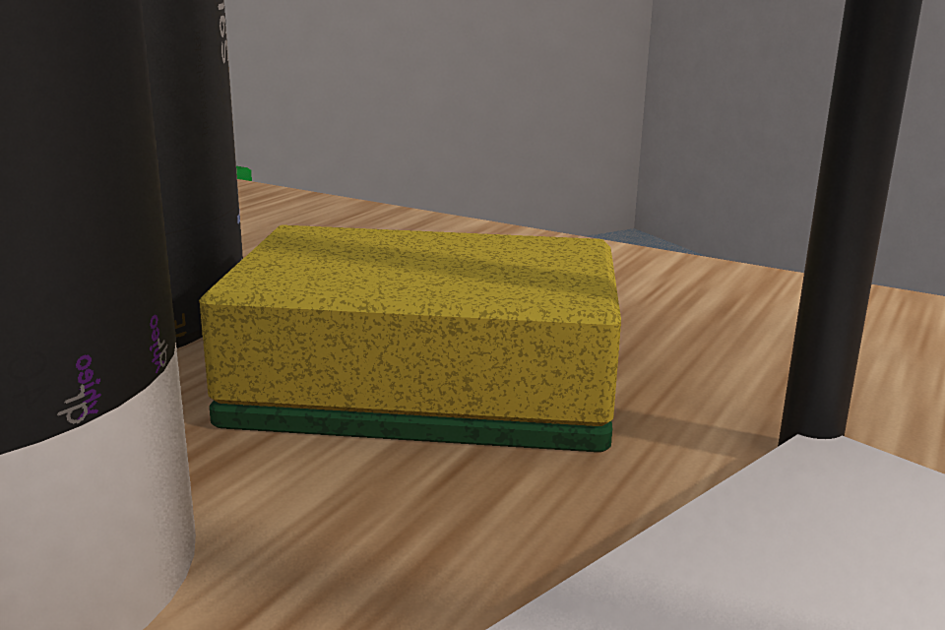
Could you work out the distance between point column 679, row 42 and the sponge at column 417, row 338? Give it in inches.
About 132.3in
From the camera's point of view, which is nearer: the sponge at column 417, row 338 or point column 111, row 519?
Point column 111, row 519
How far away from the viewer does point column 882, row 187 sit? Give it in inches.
About 7.2in
